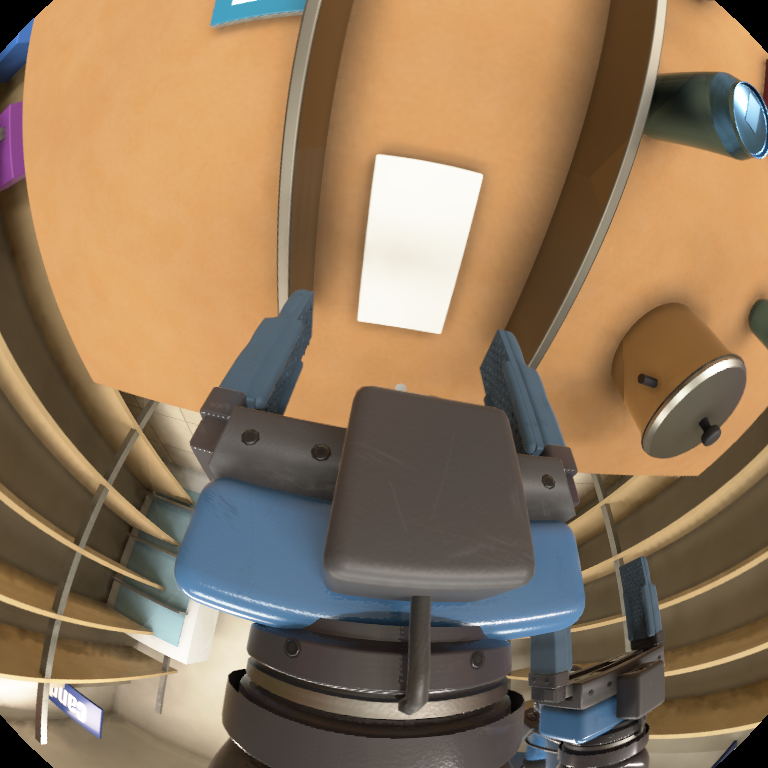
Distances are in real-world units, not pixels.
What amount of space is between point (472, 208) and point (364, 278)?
0.106 metres

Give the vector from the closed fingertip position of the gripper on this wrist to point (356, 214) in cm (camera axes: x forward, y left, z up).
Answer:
(6.7, 3.2, 11.1)

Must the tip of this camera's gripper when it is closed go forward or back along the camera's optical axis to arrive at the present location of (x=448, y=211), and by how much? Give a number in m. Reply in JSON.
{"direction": "forward", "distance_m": 0.046}

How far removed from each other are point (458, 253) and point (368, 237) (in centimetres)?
7.3

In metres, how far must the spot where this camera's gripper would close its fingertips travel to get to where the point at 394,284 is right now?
0.110

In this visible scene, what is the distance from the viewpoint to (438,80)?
140 mm

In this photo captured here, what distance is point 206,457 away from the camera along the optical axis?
0.076 m

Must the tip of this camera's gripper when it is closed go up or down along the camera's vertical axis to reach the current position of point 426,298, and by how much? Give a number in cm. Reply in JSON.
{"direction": "up", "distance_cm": 4.7}

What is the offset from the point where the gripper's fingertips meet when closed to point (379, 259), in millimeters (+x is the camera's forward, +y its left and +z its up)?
(79, 14, 74)

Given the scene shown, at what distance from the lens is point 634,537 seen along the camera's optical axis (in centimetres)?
171.5

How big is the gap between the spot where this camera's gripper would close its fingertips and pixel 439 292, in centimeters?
11.5

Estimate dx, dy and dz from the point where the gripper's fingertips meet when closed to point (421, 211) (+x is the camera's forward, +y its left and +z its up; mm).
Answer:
(49, -18, 103)

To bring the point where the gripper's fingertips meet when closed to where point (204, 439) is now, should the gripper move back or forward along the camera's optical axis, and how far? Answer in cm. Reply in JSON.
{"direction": "back", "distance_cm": 8.0}

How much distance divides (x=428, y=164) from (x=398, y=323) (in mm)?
143

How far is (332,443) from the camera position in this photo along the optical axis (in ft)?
0.234

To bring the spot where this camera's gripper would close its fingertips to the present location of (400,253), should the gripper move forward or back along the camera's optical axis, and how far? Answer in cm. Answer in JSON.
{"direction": "forward", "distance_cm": 7.4}

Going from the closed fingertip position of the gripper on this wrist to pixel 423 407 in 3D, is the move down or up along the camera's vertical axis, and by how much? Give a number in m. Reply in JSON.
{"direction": "down", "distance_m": 0.032}

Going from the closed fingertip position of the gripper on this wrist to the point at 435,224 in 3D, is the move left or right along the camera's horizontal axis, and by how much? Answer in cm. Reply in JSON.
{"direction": "right", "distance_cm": 3.0}

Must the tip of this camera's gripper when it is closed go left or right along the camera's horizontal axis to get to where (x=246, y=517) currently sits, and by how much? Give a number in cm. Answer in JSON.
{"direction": "left", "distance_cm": 3.8}

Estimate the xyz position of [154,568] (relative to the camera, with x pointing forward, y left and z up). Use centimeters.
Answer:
(175.6, 197.2, -158.5)
